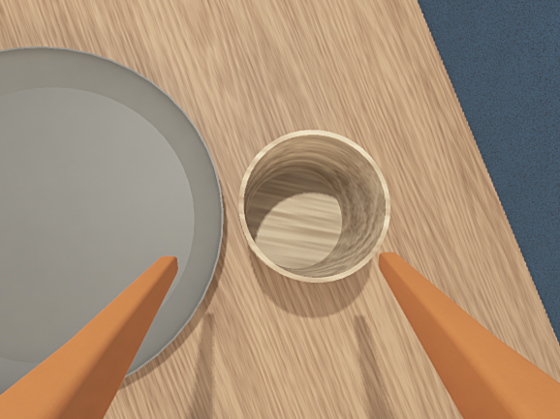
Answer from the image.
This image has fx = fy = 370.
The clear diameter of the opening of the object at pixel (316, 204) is 66 mm.
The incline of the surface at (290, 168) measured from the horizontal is 84°.
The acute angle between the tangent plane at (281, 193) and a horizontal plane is 0°.
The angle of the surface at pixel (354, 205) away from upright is 5°.
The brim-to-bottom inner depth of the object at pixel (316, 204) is 57 mm.
